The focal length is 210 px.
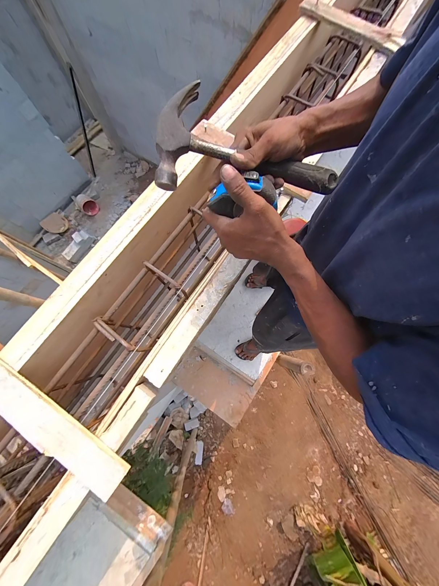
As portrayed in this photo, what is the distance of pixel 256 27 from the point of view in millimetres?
1594

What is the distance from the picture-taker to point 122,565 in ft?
3.227

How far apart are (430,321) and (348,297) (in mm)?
97

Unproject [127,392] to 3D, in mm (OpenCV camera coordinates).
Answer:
(-152, 164, 345)

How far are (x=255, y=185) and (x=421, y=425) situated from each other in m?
0.265

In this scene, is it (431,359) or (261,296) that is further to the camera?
(261,296)

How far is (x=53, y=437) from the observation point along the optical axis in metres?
0.316

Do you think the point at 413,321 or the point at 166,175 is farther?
the point at 166,175

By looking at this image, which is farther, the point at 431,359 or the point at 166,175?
the point at 166,175

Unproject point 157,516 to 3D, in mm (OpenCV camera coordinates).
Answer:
(-327, 1176, 1097)

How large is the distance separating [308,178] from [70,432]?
51.2 centimetres

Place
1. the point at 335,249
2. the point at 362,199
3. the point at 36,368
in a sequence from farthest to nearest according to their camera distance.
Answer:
the point at 36,368 → the point at 335,249 → the point at 362,199

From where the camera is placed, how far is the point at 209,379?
1.243 m

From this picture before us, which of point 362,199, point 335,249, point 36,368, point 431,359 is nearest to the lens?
point 431,359

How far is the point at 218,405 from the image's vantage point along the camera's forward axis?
1.202 metres

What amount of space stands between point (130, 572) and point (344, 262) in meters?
1.624

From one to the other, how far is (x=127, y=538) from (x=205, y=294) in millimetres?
1395

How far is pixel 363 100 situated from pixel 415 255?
25.0cm

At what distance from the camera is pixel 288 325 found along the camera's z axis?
22.45 inches

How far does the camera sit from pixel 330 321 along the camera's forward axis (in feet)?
0.854

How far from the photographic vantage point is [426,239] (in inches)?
6.00

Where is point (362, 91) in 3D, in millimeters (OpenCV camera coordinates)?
(189, -265, 275)

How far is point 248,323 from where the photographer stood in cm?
127.7
